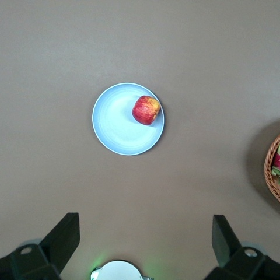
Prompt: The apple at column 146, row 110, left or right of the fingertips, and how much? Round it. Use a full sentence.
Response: Measured sideways from the fingers, the position of the apple at column 146, row 110 is 1 in to the left.

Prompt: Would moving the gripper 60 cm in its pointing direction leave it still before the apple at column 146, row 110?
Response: no

